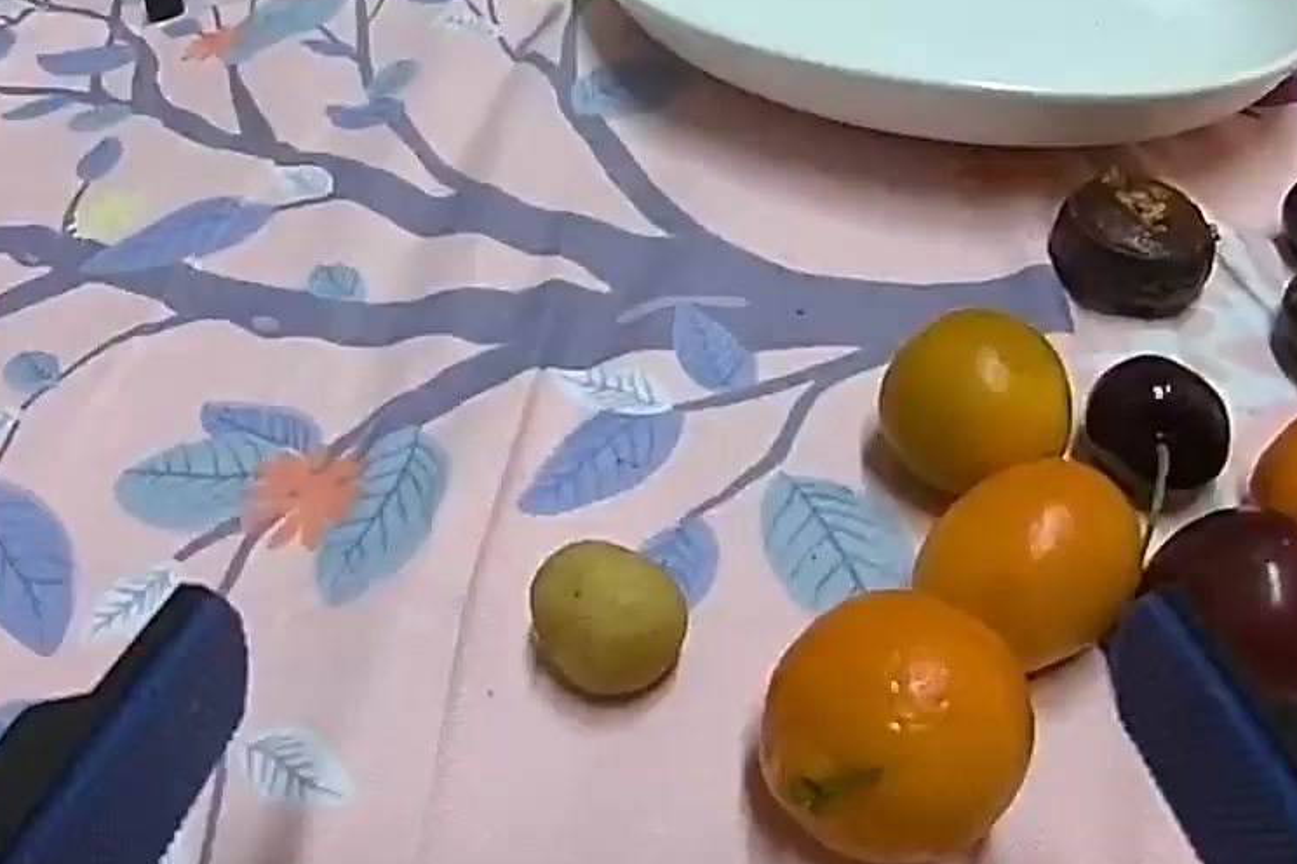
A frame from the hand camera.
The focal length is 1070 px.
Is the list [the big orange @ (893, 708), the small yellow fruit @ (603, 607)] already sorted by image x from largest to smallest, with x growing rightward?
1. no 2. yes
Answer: 2
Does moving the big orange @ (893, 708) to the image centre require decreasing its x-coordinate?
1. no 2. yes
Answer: 2
